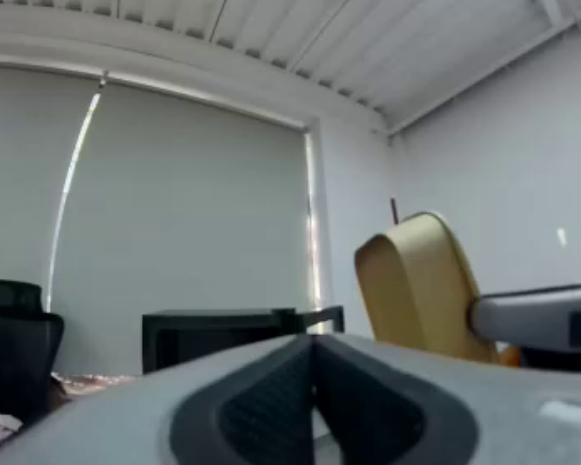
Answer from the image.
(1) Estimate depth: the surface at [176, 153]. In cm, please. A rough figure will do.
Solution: 320cm
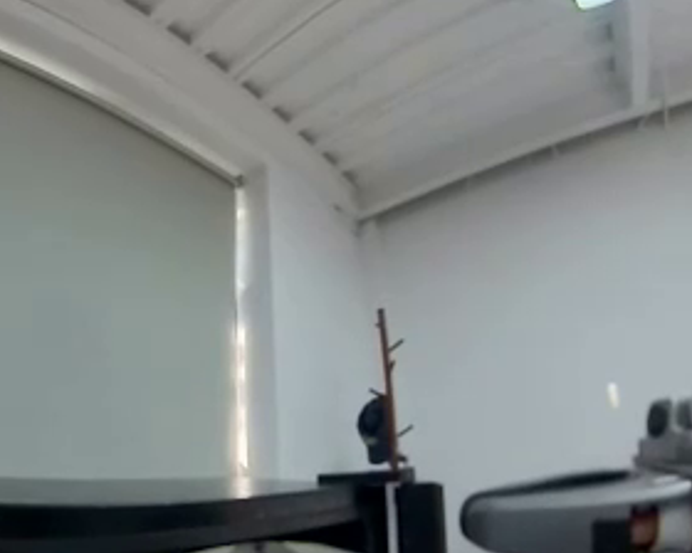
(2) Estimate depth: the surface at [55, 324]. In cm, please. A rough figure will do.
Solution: 188cm
